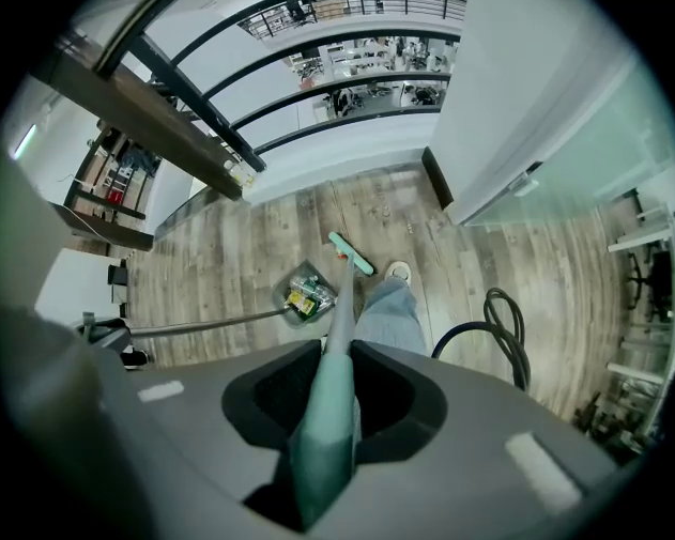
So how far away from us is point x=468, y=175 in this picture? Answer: 42.3 cm
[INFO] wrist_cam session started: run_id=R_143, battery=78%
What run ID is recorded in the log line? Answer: R_143
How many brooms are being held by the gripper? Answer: The gripper is holding one broom.
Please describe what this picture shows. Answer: A wide-angle view looks down past a gripper holding a green-handled broom over a wood-look floor, with a long-handled dustpan containing litter nearby, a person's leg and shoe, and a railing overlooking a work area below.
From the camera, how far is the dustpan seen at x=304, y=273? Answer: 73.9 cm
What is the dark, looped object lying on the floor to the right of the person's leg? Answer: It is a coiled black cable or hose.
